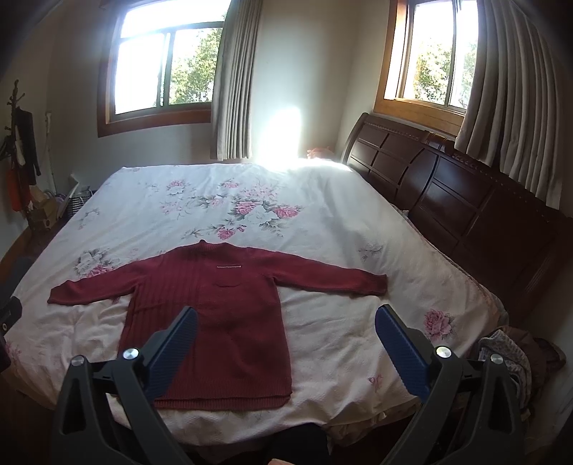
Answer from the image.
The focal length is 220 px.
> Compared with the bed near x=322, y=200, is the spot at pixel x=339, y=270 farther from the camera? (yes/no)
no
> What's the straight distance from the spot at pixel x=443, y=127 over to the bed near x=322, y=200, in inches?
33.7 in
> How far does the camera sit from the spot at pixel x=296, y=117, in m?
1.915 m
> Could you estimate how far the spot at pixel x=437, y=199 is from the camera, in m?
0.874 m
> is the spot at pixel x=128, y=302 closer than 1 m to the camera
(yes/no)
yes
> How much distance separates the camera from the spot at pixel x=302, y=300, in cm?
64.5 cm
